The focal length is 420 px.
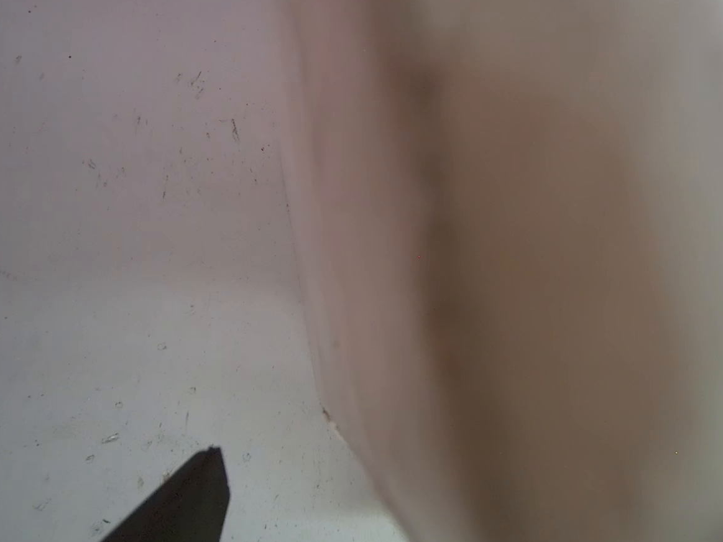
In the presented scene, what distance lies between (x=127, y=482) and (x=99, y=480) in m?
0.013

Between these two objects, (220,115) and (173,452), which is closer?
(173,452)

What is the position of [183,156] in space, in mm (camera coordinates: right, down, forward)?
(-114, -71, 281)

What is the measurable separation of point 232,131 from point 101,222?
0.310 feet

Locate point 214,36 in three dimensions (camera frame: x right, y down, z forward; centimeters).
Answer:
(-10.5, -16.0, 30.5)

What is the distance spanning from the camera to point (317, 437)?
0.820 feet

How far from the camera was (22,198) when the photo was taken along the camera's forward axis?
0.868 feet

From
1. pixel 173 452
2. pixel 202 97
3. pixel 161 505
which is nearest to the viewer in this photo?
pixel 161 505

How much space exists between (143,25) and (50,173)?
11.7 cm

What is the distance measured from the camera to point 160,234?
0.878 ft

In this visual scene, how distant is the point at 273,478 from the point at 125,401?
0.292 feet

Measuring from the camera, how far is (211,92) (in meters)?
0.294

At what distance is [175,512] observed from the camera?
0.271ft

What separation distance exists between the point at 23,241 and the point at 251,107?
0.152 m

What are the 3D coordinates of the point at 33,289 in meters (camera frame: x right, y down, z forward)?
(-0.180, 0.008, 0.253)

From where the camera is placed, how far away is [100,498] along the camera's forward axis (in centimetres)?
23.3

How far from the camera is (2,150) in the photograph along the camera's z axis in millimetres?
270

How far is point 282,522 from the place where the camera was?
239 millimetres

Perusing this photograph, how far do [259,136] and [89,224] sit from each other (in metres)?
0.112

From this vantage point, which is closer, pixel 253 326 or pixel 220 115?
pixel 253 326

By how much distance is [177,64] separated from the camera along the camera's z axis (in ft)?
0.973

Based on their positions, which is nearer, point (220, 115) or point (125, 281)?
point (125, 281)

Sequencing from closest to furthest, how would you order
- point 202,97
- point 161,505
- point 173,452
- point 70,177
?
point 161,505 → point 173,452 → point 70,177 → point 202,97
